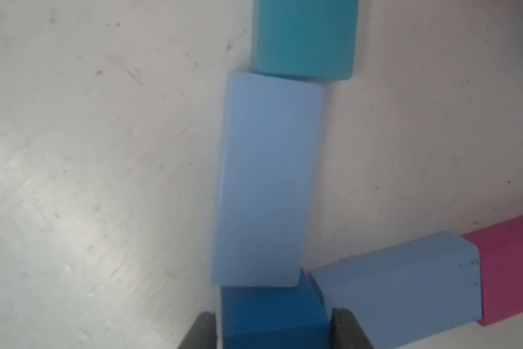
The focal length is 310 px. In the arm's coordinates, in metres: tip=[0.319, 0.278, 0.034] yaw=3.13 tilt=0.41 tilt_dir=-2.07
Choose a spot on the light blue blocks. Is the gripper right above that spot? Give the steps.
Light blue blocks: pixel (264, 179)
Spot straight below the gripper: (254, 318)
Gap right in the picture ≈ 0.003 m
Gap up in the picture ≈ 0.040 m
Picture right, in the arm's axes = (cos(yaw), sin(yaw)) = (cos(3.13), sin(3.13)) = (-1.000, 0.012)
Picture up, in the arm's axes = (-sin(yaw), cos(yaw)) = (-0.012, -1.000)
Move = gap right * picture right + gap up * picture up = 0.003 * (-1.000, 0.012) + 0.040 * (-0.012, -1.000) = (-0.003, -0.040) m
New position = tip + move = (0.319, 0.278) + (-0.003, -0.040) = (0.316, 0.238) m
Length of the move = sqrt((-0.003)^2 + (-0.040)^2) = 0.040 m
Lined up (within 0.02 m)? 0.040 >= 0.02, so no
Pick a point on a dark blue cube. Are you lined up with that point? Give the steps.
Dark blue cube: pixel (270, 341)
Spot straight below the gripper: (254, 318)
Gap right in the picture ≈ 0.001 m
Gap up in the picture ≈ 0.004 m
Picture right, in the arm's axes = (cos(yaw), sin(yaw)) = (cos(3.13), sin(3.13)) = (-1.000, 0.012)
Picture up, in the arm's axes = (-sin(yaw), cos(yaw)) = (-0.012, -1.000)
Move = gap right * picture right + gap up * picture up = 0.001 * (-1.000, 0.012) + 0.004 * (-0.012, -1.000) = (-0.001, -0.004) m
New position = tip + move = (0.319, 0.278) + (-0.001, -0.004) = (0.318, 0.274) m
Length of the move = sqrt((-0.001)^2 + (-0.004)^2) = 0.004 m
Lined up (within 0.02 m)? 0.004 < 0.02, so yes
